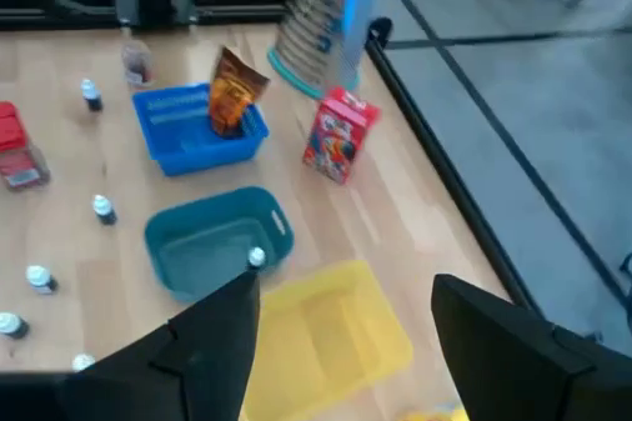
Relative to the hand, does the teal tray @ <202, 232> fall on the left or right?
left
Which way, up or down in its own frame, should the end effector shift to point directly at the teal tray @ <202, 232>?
down
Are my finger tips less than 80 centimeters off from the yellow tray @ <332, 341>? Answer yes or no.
yes
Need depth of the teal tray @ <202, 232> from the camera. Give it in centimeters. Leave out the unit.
50.9
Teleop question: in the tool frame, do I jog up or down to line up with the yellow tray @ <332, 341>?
down
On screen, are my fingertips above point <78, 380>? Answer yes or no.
yes
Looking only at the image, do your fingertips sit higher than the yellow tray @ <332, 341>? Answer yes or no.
yes
